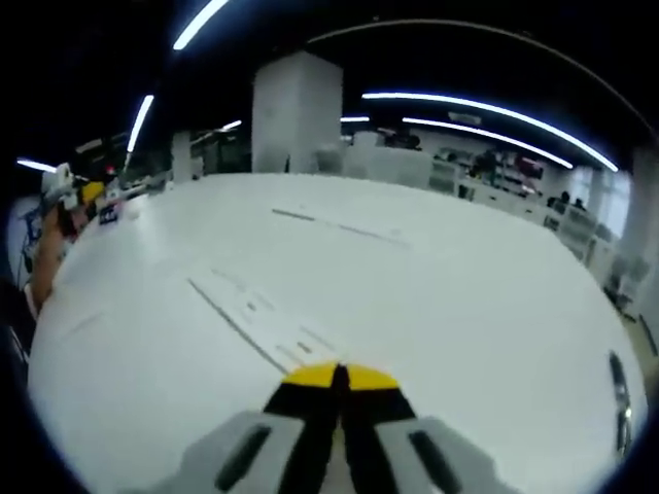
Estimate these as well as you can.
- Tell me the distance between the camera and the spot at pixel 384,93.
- 342.9 cm
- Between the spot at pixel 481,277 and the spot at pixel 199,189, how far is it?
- 105.3 cm
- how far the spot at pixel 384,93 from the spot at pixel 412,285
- 485.3 cm
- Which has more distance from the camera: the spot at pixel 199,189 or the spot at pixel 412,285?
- the spot at pixel 199,189
